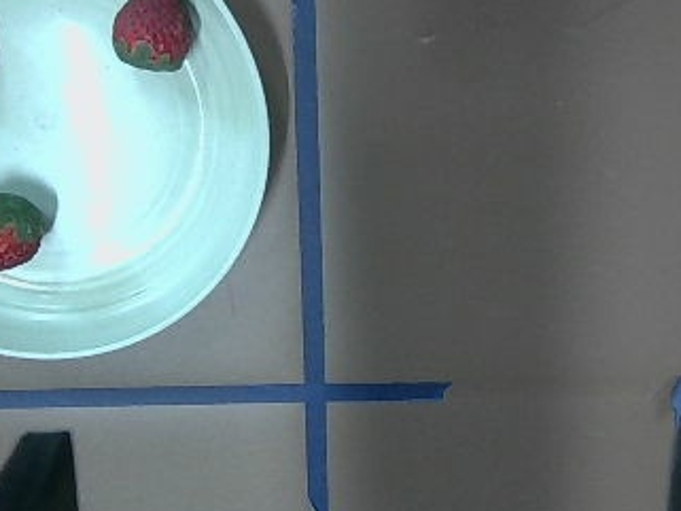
[request] the camera and the plate at (115, 153) more than 29 cm apart? Yes or no?
[reply] yes
[request] The spot at (624, 316) from the plate at (115, 153), distance? Measure in cm. Digits only.
[reply] 23.7
[request] Let me know the depth of the spot at (624, 316). Measure in cm. Digits only.
[reply] 45.3
[request] Distance, the spot at (542, 416) to the spot at (293, 68)? Measure in cm. Digits only.
[reply] 20.0
[request] Please determine how far apart the spot at (550, 56) and the spot at (569, 185) are. Measure in cm. Digits only.
[reply] 5.7
